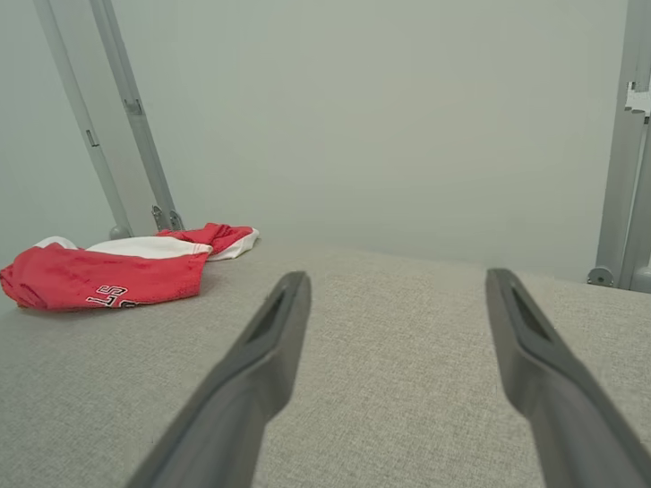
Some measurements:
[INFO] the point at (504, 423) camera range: 241 millimetres
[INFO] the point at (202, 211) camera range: 991 millimetres
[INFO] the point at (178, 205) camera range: 1034 millimetres
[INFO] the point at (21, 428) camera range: 320 millimetres
